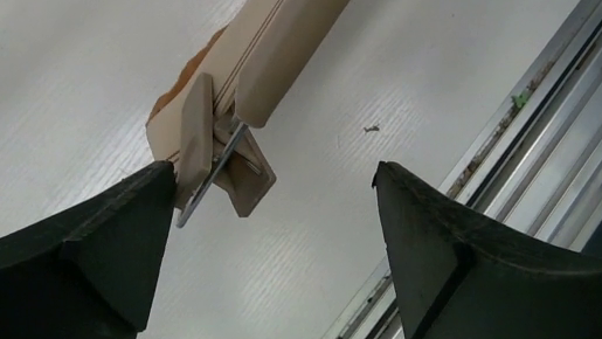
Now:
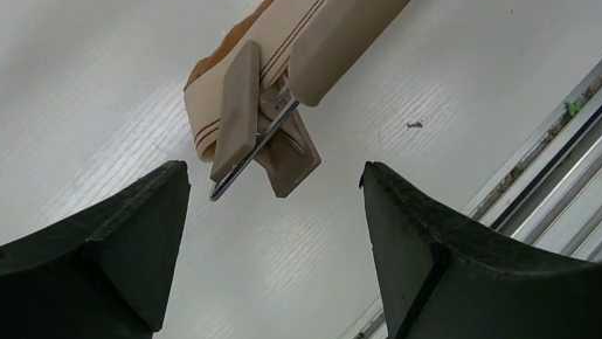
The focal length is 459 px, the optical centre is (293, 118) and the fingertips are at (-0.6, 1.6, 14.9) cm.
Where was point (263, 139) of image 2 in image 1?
[219, 163]
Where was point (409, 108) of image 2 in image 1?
[365, 113]
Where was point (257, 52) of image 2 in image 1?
[210, 82]
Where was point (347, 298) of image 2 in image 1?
[323, 303]
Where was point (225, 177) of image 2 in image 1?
[187, 203]
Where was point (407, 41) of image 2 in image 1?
[358, 50]
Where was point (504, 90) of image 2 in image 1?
[454, 89]
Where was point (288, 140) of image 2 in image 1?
[244, 162]
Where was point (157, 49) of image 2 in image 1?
[116, 76]
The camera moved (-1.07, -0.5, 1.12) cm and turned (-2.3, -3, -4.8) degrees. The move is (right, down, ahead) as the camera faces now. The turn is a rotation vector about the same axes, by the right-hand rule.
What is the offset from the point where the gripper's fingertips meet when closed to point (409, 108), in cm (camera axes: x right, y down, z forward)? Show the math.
Match in image 1: (365, 113)
Lens distortion: small
Corrected for the turn = (365, 113) rotated by (2.3, 3, 4.8) degrees = (391, 102)
Parallax in x = 391 - 409 = -18 px
Pixels from centre = 391 - 293 = 98 px
Depth = (focal length * move right - pixels from centre * move ahead) / parallax = (459 * (-1.07) - 98 * 1.12) / (-18) = (-491.13 - 109.76) / (-18) = -600.89 / (-18) = 33.4 cm
Right of the camera = (x - centre x) * depth / focal length = (409 - 293) * 33.4 / 459 = 8.4 cm
Down from the camera = (y - centre y) * depth / focal length = (108 - 118) * 33.4 / 459 = -0.7 cm
Offset = (right, down, depth) - fingertips = (8.4, -0.7, 33.4) - (-0.6, 1.6, 14.9) = (9.0, -2.3, 18.5) cm
If I closed now, would that point be between the fingertips? no
